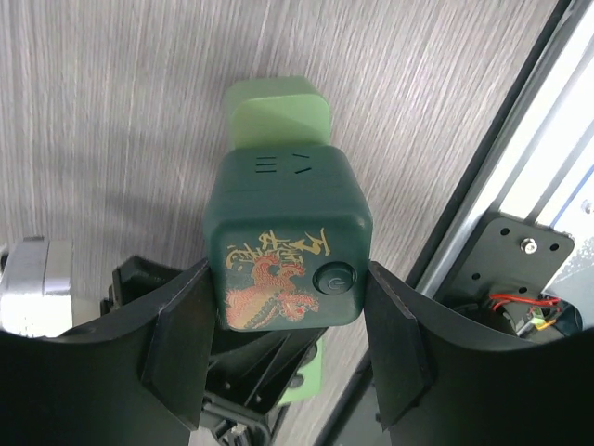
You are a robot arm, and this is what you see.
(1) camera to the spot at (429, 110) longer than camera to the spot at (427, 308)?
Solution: yes
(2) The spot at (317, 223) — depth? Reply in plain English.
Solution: Seen from the camera, the spot at (317, 223) lies at a depth of 0.115 metres.
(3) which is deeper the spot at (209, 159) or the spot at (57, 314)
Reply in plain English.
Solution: For the spot at (209, 159) versus the spot at (57, 314), the deeper object is the spot at (209, 159).
